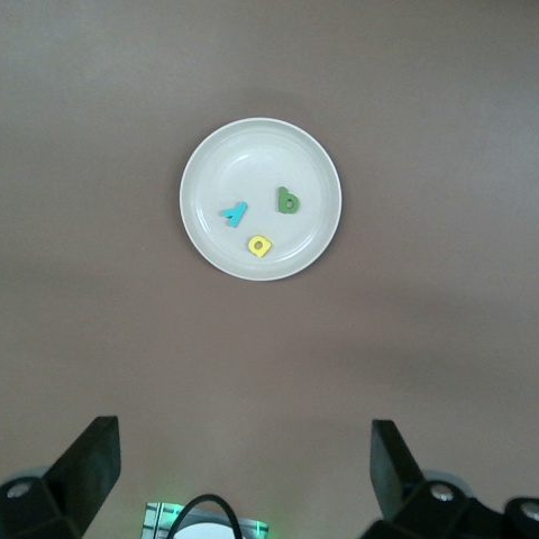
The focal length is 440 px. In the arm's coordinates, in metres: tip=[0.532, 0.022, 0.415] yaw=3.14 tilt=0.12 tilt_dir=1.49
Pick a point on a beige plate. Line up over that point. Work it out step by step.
Beige plate: pixel (243, 157)
Where the gripper would land: (269, 243)
Error right in the image ≈ -0.030 m
Error up in the image ≈ 0.108 m
Image right, in the arm's axes = (cos(yaw), sin(yaw)) = (cos(3.14), sin(3.14)) = (-1.000, 0.002)
Image up, in the arm's axes = (-sin(yaw), cos(yaw)) = (-0.002, -1.000)
Move = error right × image right + error up × image up = -0.030 × (-1.000, 0.002) + 0.108 × (-0.002, -1.000) = (0.030, -0.108) m
Target = tip + move = (0.532, 0.022) + (0.030, -0.108) = (0.562, -0.086) m
Length of the move = √(0.030² + (-0.108)²) = 0.112 m
Lined up already (within 0.02 m)? 0.112 ≥ 0.02, so no
